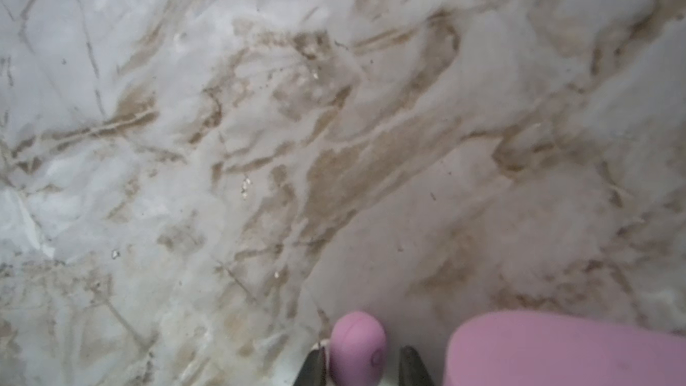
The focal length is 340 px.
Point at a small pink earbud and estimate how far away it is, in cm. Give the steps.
Position in the image: (358, 354)
Endpoints: (327, 350), (386, 360)
Span in the image = sqrt((386 - 327)^2 + (360 - 350)^2) = 60 px
Actual span ≈ 1.6 cm
Depth = focal length * actual span / span in the image = 340 * 1.6 / 60 = 9.1 cm
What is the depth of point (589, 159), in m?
0.081
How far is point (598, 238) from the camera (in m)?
0.082
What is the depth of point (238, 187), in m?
0.110
